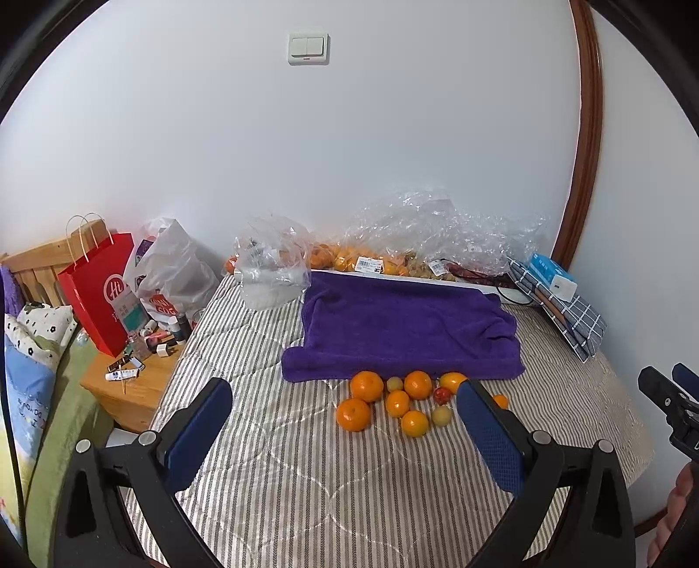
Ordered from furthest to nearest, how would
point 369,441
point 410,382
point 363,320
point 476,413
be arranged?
point 363,320
point 410,382
point 369,441
point 476,413

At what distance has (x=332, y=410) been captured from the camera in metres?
0.33

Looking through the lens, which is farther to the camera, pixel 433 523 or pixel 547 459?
pixel 433 523

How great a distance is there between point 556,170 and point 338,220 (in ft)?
2.20

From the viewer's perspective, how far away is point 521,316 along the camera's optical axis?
1.703ft

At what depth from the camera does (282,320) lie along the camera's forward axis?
18.34 inches

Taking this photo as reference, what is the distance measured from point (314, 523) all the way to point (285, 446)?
100 millimetres

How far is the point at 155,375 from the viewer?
0.52m

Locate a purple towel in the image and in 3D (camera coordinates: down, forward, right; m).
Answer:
[402, 326], at (0.041, 0.466, 0.101)

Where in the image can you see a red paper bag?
(103, 291)

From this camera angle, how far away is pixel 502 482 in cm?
6.0

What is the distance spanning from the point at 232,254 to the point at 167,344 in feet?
0.99

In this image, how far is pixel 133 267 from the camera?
18.48 inches

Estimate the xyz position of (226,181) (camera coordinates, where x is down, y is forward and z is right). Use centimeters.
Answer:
(-29.6, 56.3, -29.0)

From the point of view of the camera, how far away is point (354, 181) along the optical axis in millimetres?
581

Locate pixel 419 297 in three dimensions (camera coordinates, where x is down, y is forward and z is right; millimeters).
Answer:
(-11, 526, 150)

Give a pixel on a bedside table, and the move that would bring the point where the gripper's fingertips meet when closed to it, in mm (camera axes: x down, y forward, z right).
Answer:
(131, 385), offset (166, 348, -520)

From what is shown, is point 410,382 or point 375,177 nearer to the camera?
point 410,382

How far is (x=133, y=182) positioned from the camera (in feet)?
1.72

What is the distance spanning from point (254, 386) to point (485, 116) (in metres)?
0.75
